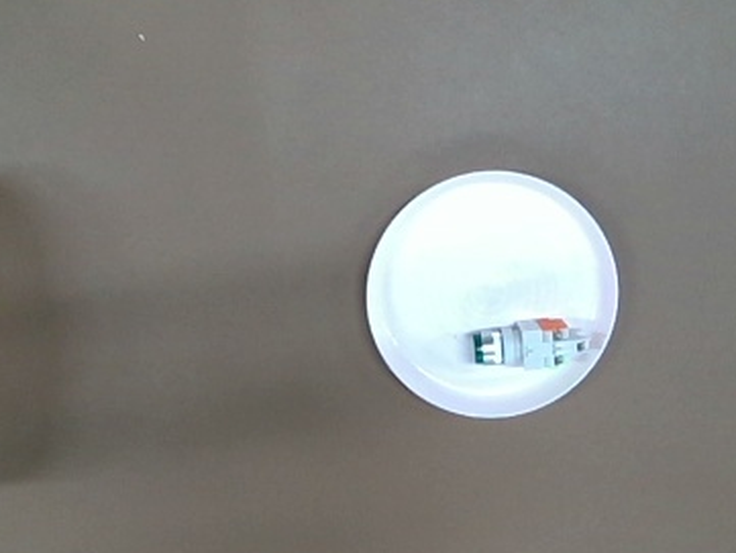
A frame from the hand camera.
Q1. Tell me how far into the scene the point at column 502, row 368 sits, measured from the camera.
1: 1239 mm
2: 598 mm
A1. 2

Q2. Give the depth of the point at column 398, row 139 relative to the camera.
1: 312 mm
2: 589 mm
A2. 2

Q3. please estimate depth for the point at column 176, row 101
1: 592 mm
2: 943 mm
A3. 1

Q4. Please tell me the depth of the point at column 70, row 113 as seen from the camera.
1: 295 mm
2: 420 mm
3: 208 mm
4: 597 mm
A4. 4

